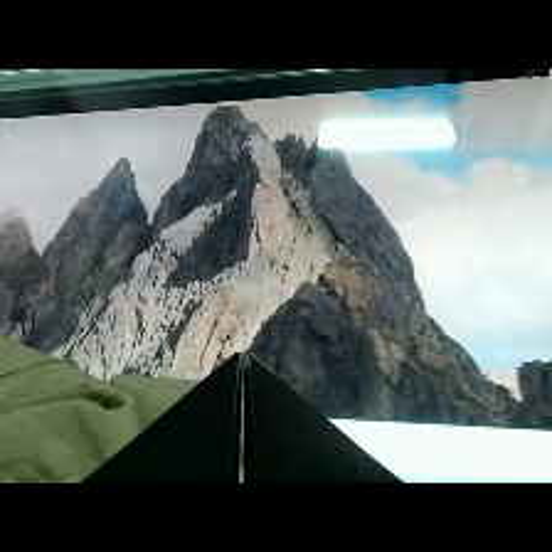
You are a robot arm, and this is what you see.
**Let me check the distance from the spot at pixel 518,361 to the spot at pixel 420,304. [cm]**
11.3 centimeters

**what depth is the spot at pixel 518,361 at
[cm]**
55.8 centimeters

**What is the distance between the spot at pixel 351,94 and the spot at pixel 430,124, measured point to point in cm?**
13.9 centimeters

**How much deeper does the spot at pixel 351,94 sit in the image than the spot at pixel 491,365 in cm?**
31.8 centimeters

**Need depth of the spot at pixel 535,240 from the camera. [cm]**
65.2 centimeters

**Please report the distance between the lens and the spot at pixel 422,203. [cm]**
71.7 centimeters

